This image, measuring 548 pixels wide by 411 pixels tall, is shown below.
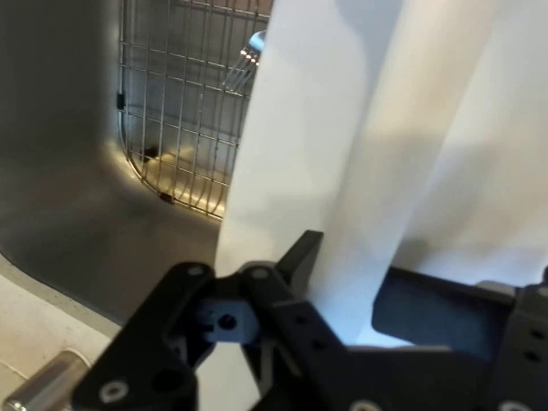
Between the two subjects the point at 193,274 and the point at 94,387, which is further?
the point at 193,274

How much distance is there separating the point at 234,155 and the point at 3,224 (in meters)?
0.271

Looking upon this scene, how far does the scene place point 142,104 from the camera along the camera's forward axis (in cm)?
55.5

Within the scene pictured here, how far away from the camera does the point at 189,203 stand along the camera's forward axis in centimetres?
57.2

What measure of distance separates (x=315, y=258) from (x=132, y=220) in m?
0.459

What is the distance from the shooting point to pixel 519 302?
0.111 metres

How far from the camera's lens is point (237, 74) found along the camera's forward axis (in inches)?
19.33

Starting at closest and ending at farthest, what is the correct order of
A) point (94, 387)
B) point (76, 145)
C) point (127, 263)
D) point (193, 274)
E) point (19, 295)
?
point (94, 387), point (193, 274), point (19, 295), point (127, 263), point (76, 145)

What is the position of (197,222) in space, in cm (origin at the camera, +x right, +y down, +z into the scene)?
(-10.3, 2.3, 55.8)

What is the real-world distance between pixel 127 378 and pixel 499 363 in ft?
0.237

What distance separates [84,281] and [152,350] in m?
0.385

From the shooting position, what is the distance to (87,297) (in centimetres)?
41.0

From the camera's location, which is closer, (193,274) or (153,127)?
(193,274)

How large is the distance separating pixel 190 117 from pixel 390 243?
0.445m

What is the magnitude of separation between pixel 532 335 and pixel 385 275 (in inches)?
1.85

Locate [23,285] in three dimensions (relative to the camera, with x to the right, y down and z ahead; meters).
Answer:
(-0.247, 0.078, 0.403)

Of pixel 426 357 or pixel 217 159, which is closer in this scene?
pixel 426 357

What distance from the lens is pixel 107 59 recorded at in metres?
0.535

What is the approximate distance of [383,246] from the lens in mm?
133

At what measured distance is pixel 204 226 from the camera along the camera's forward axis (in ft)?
1.814

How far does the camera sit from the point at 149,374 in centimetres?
8.4

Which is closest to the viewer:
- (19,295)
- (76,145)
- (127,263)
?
(19,295)

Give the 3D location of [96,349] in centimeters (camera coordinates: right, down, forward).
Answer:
(-16.3, 13.2, 37.6)
